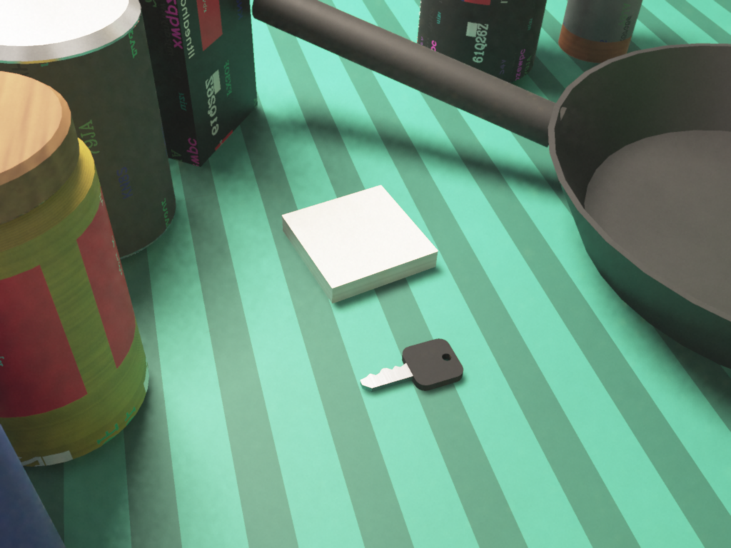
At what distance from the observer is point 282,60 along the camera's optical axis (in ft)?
1.607

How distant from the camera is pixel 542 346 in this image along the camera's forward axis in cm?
32.4

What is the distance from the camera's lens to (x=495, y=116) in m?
0.383

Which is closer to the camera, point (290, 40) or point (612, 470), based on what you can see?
point (612, 470)

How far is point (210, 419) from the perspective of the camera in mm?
291

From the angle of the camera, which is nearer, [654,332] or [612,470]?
[612,470]

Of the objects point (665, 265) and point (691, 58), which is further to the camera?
point (691, 58)

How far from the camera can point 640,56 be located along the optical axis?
0.421 m

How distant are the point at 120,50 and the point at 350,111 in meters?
0.181

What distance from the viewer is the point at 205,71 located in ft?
1.248

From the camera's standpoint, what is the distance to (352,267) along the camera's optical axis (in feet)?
1.115

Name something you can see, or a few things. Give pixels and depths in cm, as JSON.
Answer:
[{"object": "key", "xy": [420, 368], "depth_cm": 30.8}]

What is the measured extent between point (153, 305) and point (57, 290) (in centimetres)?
11.2

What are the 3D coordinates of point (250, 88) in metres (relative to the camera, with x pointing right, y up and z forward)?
(-0.066, 0.107, 0.434)

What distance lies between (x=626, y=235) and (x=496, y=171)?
0.079 metres

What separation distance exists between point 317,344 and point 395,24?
0.298 m

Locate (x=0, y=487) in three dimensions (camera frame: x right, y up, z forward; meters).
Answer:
(-0.086, -0.051, 0.178)

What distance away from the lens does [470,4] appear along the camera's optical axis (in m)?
0.431
